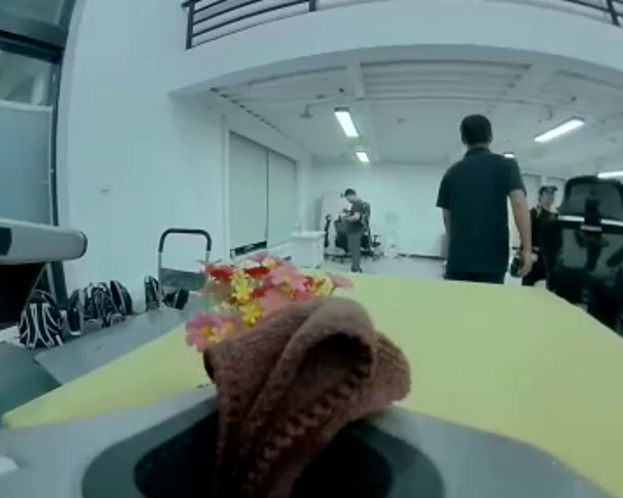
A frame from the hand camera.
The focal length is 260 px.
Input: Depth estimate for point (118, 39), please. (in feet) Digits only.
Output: 6
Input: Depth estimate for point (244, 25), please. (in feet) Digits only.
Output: 8
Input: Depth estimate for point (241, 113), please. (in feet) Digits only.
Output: 13
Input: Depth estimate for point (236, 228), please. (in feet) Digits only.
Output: 15
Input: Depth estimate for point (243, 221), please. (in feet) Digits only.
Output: 16
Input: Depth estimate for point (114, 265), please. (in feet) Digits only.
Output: 7
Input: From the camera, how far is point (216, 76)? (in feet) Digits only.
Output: 8
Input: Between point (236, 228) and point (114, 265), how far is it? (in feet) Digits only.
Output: 8
